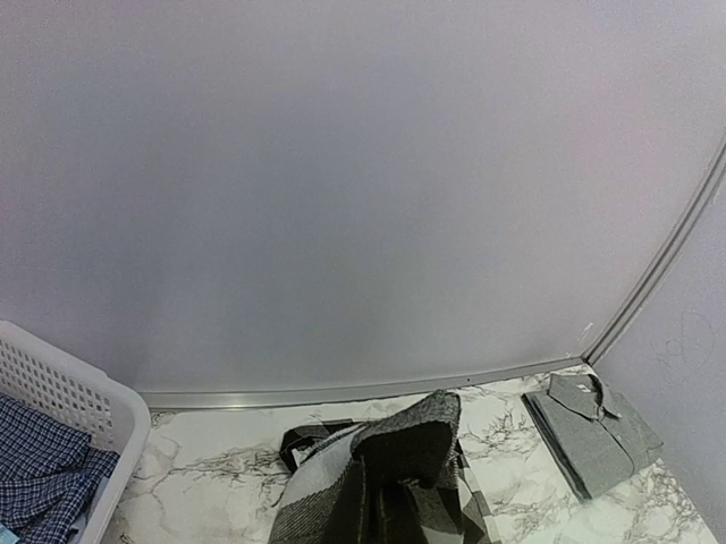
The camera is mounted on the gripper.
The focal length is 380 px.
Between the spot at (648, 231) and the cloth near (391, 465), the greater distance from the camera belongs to the spot at (648, 231).
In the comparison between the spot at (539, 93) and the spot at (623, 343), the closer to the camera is the spot at (539, 93).
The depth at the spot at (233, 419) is 0.405 metres.
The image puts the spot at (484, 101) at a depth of 0.320 metres.
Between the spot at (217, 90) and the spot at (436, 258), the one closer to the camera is the spot at (217, 90).
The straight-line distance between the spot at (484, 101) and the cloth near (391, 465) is 0.331 metres.
